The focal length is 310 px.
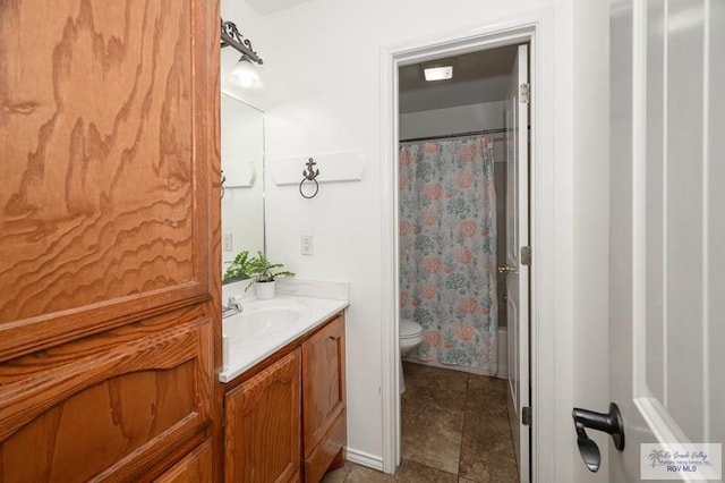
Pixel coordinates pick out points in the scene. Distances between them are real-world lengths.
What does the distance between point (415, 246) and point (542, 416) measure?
171 cm

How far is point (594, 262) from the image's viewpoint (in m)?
1.20

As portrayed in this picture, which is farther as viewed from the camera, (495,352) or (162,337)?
(495,352)

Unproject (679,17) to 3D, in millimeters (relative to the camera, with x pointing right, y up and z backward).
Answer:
(366, 259, -359)

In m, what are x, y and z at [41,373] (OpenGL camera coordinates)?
(-0.53, -0.22, -0.52)

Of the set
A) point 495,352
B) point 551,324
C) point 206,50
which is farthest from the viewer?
point 495,352

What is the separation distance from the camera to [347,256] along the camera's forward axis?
163 centimetres

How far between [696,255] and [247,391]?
1063mm

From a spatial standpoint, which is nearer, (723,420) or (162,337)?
(723,420)

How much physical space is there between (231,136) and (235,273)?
72 cm

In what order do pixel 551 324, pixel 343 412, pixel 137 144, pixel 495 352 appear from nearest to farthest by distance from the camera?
pixel 137 144 < pixel 551 324 < pixel 343 412 < pixel 495 352

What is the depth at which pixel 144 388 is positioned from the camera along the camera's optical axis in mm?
671

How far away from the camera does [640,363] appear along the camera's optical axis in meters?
0.45

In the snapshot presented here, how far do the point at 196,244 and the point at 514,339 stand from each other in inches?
64.2

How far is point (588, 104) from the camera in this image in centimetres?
119

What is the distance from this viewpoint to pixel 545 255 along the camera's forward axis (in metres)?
1.30

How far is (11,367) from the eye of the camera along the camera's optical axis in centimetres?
48

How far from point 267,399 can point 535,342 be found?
111 centimetres

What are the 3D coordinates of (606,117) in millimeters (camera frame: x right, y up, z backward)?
(817, 415, -1037)

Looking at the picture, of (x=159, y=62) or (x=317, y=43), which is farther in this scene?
(x=317, y=43)

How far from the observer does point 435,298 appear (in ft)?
9.23

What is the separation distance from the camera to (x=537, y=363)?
134cm

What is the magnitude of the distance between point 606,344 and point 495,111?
8.29 ft
